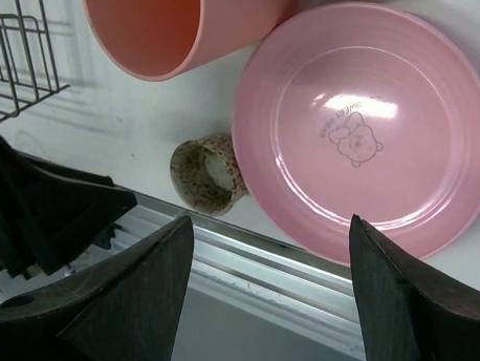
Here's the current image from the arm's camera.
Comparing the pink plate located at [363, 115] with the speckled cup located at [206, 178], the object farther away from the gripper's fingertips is the speckled cup.
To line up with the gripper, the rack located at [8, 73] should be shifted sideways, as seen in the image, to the right.
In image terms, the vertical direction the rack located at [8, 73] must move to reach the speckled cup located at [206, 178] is down.
